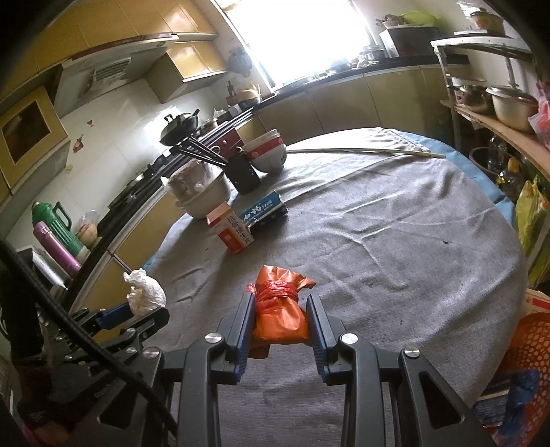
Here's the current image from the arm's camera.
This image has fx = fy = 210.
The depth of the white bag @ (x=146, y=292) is 16.6 cm.
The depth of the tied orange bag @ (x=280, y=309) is 11.7 cm.
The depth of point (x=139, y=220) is 64.7 cm.
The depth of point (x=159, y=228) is 72.3 cm.
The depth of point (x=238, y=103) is 157.7 cm.
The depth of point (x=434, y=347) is 13.8 cm.
